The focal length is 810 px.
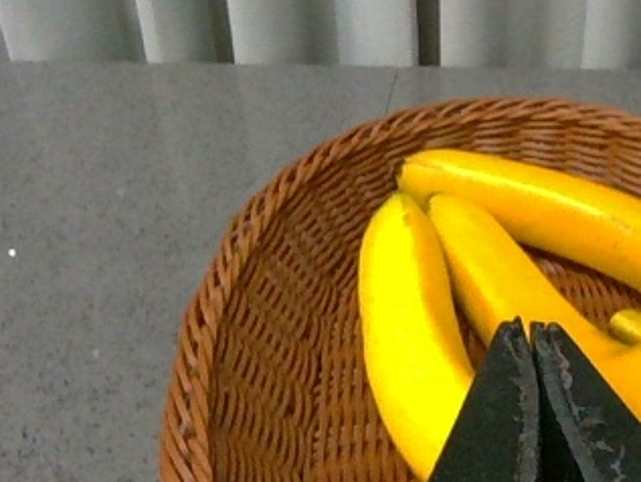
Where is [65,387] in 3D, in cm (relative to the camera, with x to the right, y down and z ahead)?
(-11.2, 6.5, 38.9)

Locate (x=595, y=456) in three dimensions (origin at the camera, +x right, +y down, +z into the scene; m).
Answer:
(0.025, 0.020, 0.073)

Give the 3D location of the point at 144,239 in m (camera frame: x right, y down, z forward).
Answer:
(-0.098, -0.002, 0.477)

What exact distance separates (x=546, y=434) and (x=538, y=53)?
2.063ft

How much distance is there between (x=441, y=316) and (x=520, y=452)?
25.7 centimetres

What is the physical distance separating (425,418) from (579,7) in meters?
0.452

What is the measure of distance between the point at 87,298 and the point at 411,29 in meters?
0.344

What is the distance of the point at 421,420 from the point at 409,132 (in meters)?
0.186

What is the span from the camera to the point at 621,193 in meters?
0.386

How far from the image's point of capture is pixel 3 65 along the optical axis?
70.1cm

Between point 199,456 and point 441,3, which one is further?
point 441,3

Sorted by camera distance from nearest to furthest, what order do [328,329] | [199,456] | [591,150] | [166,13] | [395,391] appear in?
[199,456] < [395,391] < [328,329] < [591,150] < [166,13]

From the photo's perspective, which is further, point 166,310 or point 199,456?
point 166,310

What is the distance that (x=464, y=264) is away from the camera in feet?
1.186

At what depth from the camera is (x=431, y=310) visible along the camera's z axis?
0.329 metres

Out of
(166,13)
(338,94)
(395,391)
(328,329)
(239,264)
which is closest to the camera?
(395,391)

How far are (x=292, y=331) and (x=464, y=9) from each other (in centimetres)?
36.4

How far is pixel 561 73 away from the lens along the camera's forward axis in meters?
0.622

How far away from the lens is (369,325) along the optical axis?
333 millimetres

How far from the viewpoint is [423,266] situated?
348mm

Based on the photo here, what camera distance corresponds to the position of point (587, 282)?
396 millimetres

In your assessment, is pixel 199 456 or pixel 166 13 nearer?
pixel 199 456

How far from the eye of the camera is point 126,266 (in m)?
0.458
